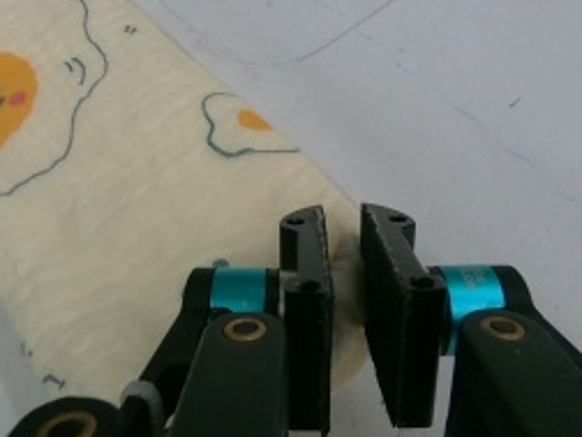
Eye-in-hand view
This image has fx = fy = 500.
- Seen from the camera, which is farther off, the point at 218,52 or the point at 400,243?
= point at 218,52
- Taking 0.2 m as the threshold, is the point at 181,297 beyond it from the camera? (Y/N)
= N
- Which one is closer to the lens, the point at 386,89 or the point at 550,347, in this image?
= point at 550,347
